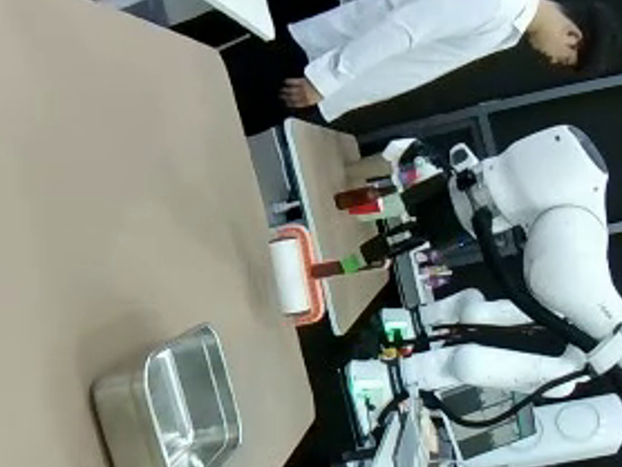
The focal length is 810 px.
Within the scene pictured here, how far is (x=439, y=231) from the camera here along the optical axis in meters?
0.990

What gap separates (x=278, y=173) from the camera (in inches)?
91.19

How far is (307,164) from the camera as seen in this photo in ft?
7.512

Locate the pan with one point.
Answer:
(164, 412)

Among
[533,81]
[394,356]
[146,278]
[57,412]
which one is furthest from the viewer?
[533,81]

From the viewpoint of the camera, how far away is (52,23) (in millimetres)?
709

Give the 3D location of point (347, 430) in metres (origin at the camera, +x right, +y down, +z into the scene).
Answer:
(0.105, 0.529, 2.158)

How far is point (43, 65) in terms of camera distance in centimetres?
67.4

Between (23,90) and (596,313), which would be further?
(596,313)

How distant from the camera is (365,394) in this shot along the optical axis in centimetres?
220.0

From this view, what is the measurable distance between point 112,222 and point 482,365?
1.653 meters

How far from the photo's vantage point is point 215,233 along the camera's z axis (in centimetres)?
100.7

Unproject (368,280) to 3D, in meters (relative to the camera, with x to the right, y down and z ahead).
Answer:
(0.191, 0.153, 2.702)

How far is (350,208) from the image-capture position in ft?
8.648

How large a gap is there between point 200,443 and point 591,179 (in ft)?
1.709

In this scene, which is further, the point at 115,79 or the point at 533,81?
the point at 533,81

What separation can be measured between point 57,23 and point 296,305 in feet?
2.112

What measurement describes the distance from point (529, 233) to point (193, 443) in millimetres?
451
